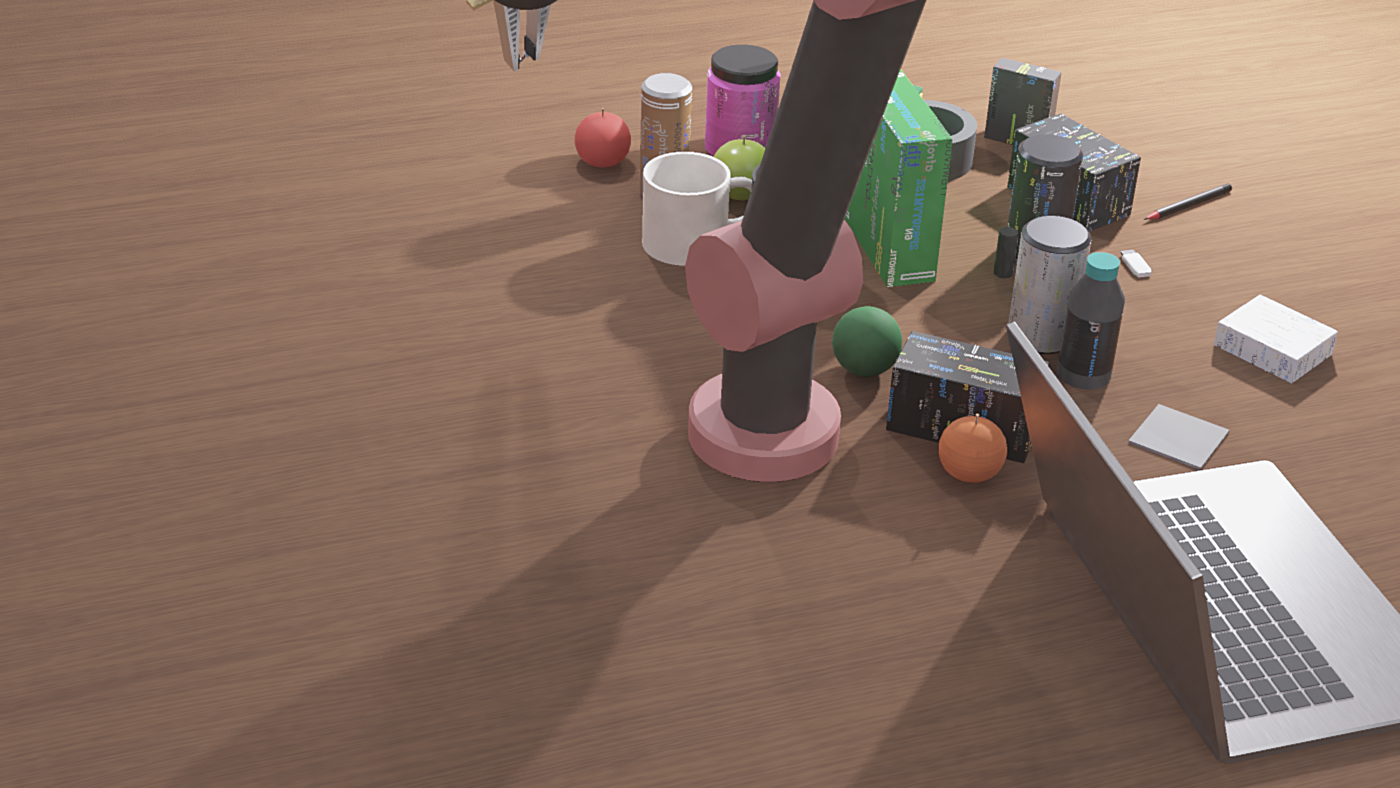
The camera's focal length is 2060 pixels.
For the log: distance between the ball @ (x=867, y=341) and the laptop @ (x=1259, y=577)?
Answer:
0.4 m
For the log: distance between the surface at (x=471, y=371) and the can @ (x=1044, y=180)?
Answer:
0.6 m
For the log: distance between the surface at (x=1182, y=504) and the mug @ (x=684, y=202)?
Answer:
0.6 m
For the log: distance between the surface at (x=1149, y=118) and the surface at (x=89, y=29)?
Answer:
1.3 m
For the log: distance between the surface at (x=1078, y=71) and the surface at (x=766, y=339)?
Answer:
0.9 m
